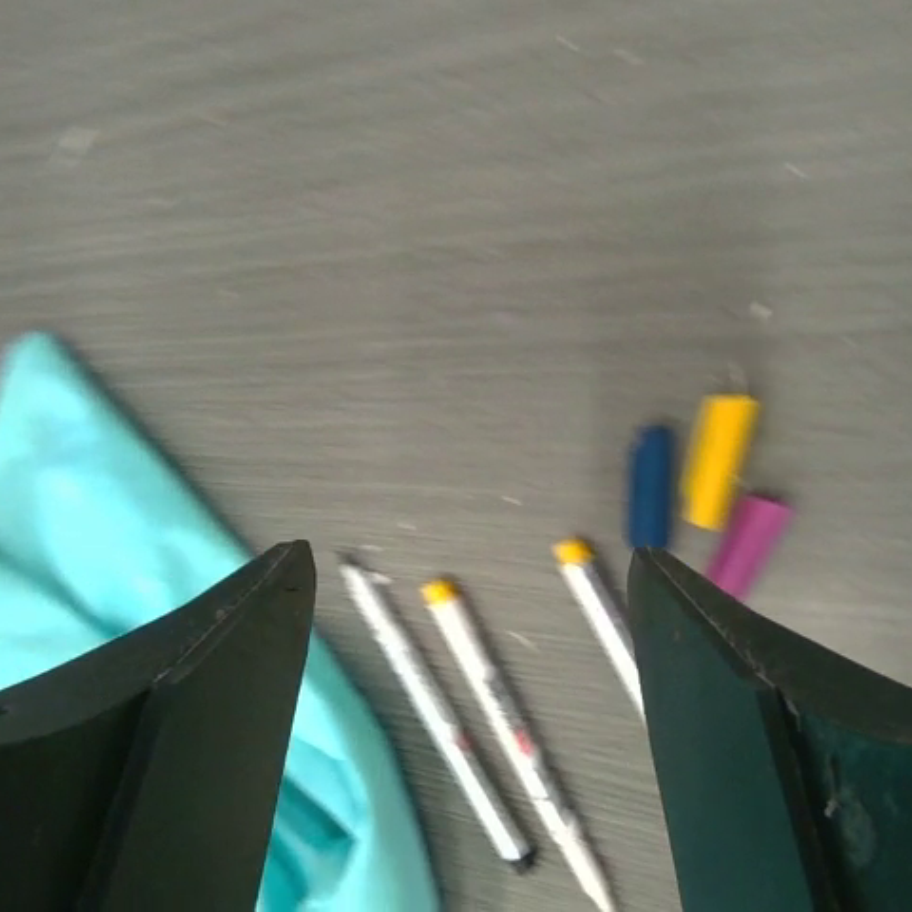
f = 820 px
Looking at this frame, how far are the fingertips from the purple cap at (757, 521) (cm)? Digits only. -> 12.8
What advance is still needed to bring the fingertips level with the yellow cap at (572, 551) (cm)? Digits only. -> 7.1
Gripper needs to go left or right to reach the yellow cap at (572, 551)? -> right
